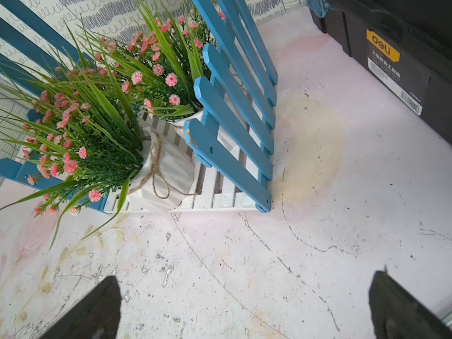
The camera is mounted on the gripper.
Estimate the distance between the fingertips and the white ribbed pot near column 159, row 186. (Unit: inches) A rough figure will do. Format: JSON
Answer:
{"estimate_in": 9}
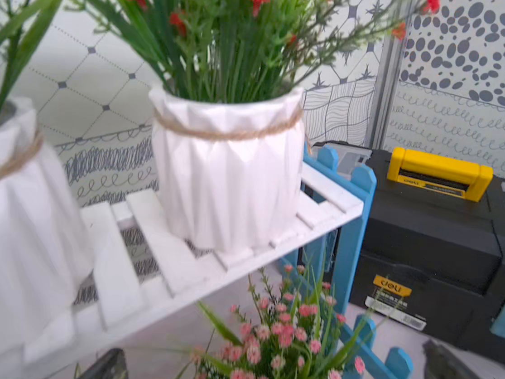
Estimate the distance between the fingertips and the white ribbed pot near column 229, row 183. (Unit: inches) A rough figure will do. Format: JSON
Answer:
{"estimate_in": 3}
